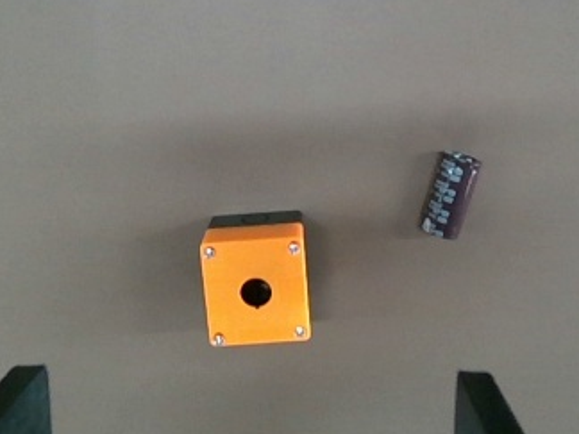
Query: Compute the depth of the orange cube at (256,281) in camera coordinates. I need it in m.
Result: I'd say 0.50 m.
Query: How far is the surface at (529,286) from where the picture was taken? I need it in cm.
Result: About 56 cm.
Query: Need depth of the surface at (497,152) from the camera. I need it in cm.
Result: 52 cm from the camera.
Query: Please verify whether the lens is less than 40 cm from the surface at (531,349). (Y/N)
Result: N.
